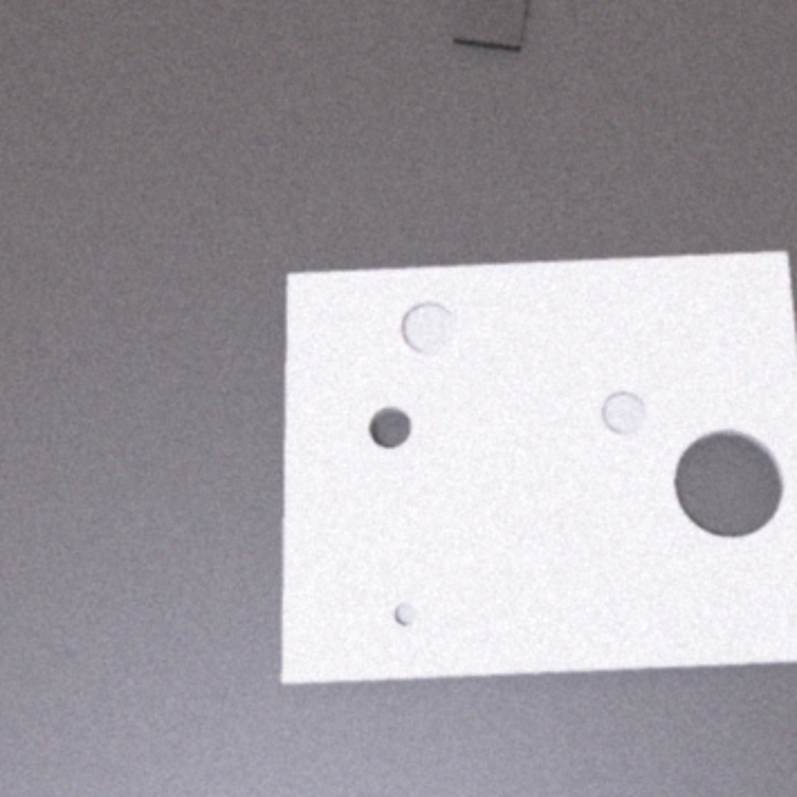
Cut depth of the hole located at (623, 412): 0.7 centimetres
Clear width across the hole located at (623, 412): 1.8 centimetres
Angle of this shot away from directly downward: 15 deg
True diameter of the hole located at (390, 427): 1.8 centimetres
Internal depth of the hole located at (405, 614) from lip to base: 0.6 centimetres
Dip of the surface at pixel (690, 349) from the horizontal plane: 0 deg
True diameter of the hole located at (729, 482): 4.4 centimetres
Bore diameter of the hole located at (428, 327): 2.3 centimetres
